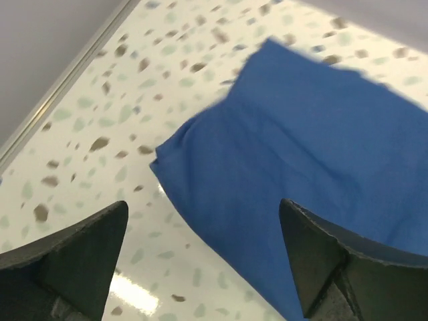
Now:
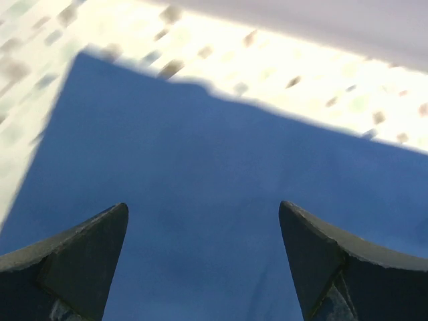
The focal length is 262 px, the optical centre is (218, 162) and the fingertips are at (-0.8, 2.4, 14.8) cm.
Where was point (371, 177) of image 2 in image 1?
out of view
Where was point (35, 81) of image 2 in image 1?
[231, 46]
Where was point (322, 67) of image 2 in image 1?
out of view
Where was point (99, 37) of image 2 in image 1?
[282, 27]
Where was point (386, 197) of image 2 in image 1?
out of view
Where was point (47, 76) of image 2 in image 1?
[239, 45]
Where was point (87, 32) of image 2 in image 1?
[275, 23]
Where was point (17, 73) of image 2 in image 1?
[221, 39]
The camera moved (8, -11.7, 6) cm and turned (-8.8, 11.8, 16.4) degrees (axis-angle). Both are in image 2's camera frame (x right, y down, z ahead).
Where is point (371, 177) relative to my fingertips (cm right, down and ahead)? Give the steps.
Match in image 1: out of view, so can't triangulate
Estimated depth ≈ 29.3 cm
Right of the camera ≈ 17.4 cm
Down from the camera ≈ 1.7 cm
Offset = (right, down, depth) − fingertips = (17.4, 1.7, 29.3) − (-0.8, 2.4, 14.8) = (18.2, -0.7, 14.5) cm
Would closing now pinch that exact spot? no
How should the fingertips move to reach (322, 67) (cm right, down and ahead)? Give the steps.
Match in image 1: out of view, so can't triangulate
Estimated depth ≈ 30.6 cm
Right of the camera ≈ 12.3 cm
Down from the camera ≈ -11.2 cm
Offset = (right, down, depth) − fingertips = (12.3, -11.2, 30.6) − (-0.8, 2.4, 14.8) = (13.1, -13.6, 15.8) cm
Would closing now pinch that exact spot? no
